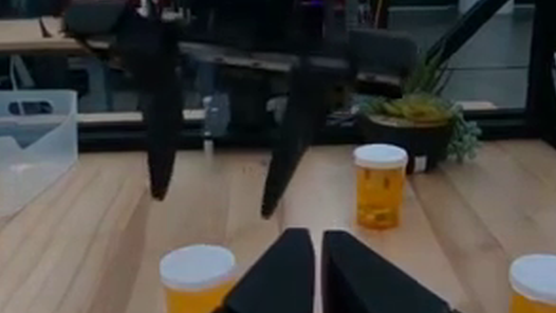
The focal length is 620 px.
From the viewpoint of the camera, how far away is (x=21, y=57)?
250.1 centimetres

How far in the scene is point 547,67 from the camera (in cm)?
73.5

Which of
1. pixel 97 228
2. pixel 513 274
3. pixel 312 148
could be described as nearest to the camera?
pixel 513 274

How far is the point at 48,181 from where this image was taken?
656 millimetres

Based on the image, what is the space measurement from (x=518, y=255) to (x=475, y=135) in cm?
19.3

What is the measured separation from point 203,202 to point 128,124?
24.4 centimetres

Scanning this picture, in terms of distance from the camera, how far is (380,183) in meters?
0.532

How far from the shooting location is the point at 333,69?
301mm

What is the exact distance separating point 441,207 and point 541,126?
0.844ft

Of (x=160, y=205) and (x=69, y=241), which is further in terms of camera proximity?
(x=160, y=205)

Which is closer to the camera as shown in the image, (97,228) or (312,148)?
(97,228)

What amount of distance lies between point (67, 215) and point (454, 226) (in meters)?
0.363

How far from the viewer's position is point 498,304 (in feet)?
1.416

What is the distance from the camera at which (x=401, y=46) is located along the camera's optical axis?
29.7 cm

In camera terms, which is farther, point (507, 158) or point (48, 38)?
point (48, 38)

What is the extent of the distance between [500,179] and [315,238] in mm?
235

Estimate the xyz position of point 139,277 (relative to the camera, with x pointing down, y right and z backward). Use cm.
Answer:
(9.5, -10.8, -47.7)

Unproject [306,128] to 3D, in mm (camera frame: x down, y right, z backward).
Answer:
(-14, 14, -314)

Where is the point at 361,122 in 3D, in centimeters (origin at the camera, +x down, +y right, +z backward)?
(-3.8, 9.2, -68.3)

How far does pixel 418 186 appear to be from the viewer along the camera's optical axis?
2.085 ft

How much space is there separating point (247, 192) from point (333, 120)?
196 mm

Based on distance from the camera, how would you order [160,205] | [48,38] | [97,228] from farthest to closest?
[48,38] → [160,205] → [97,228]

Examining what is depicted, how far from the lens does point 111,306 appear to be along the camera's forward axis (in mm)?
441
